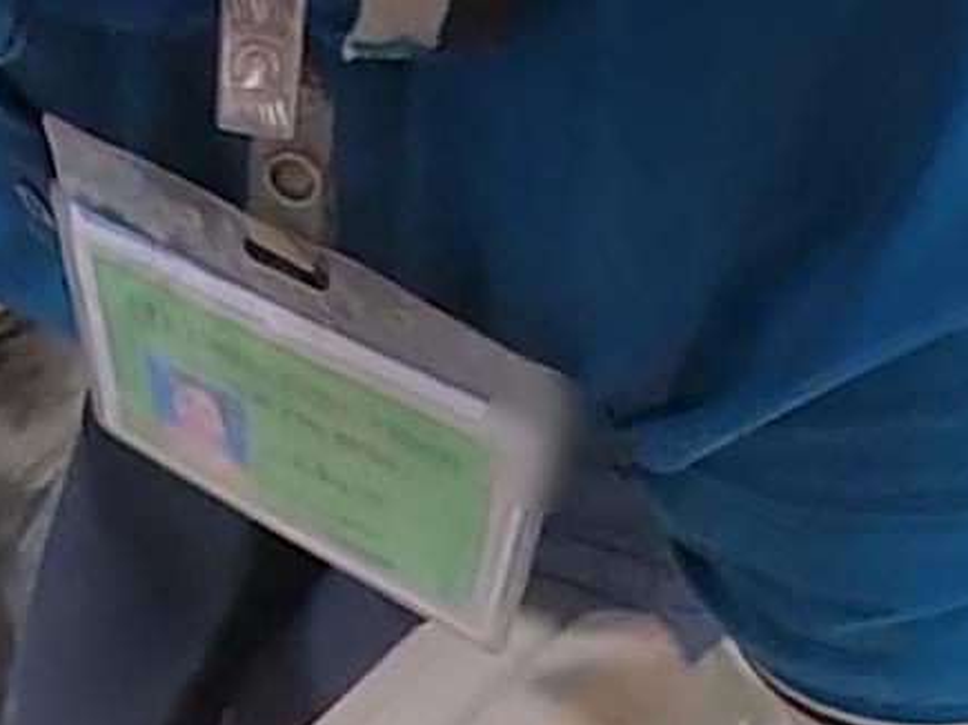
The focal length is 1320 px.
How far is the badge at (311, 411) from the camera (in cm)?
23.5
